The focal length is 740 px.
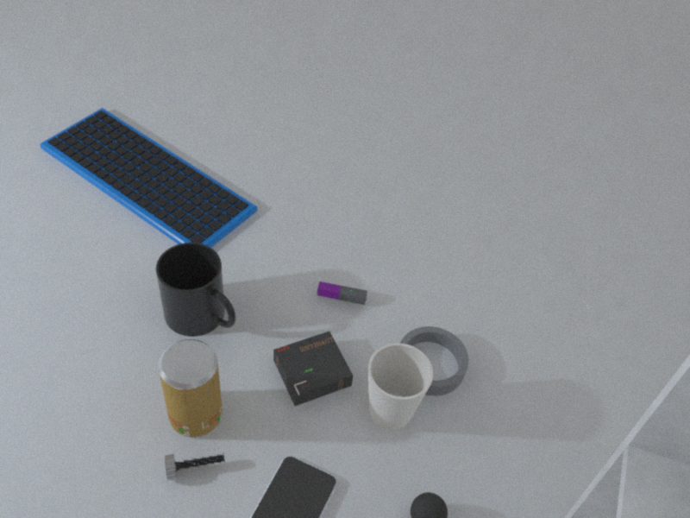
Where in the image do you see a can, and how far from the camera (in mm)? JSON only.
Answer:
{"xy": [191, 387], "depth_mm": 820}

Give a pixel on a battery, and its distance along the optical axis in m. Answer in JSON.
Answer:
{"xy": [341, 293], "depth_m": 1.049}

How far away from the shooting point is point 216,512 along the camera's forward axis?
851mm

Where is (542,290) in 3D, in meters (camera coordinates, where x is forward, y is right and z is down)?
(1.106, 0.294, 0.047)

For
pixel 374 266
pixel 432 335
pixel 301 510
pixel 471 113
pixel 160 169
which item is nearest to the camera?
pixel 301 510

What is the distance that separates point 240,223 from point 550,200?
513mm

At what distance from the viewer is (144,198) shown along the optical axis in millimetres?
1142

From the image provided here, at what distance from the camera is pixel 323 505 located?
2.813 feet

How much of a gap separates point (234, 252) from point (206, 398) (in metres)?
0.31

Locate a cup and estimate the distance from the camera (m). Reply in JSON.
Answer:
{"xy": [399, 380], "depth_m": 0.948}

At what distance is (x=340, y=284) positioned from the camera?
1.08 metres

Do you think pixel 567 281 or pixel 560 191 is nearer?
pixel 567 281

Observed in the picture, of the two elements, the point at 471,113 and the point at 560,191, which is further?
the point at 471,113

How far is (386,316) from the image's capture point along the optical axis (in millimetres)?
1052

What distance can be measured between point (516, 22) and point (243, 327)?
0.97 meters

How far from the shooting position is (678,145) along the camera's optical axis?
4.452 feet

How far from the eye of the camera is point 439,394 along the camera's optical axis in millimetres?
971

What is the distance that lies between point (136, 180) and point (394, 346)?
0.52m

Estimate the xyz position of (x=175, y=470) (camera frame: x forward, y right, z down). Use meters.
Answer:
(0.863, -0.197, 0.246)

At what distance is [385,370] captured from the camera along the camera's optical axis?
934 millimetres
